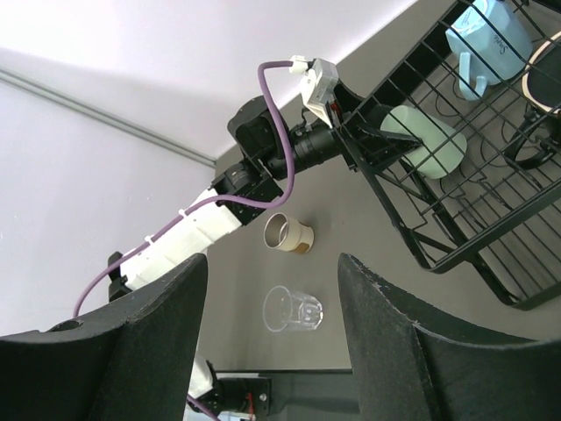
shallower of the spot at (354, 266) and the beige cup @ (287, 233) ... The spot at (354, 266).
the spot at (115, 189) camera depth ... 41.1 inches.
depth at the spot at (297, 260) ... 30.3 inches.
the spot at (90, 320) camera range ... 3.1 inches.
